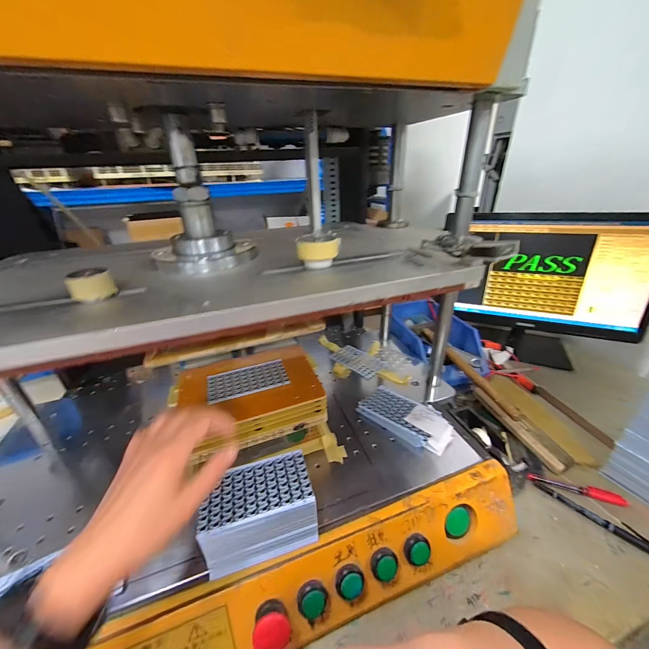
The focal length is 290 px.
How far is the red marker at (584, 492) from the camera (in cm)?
44.0
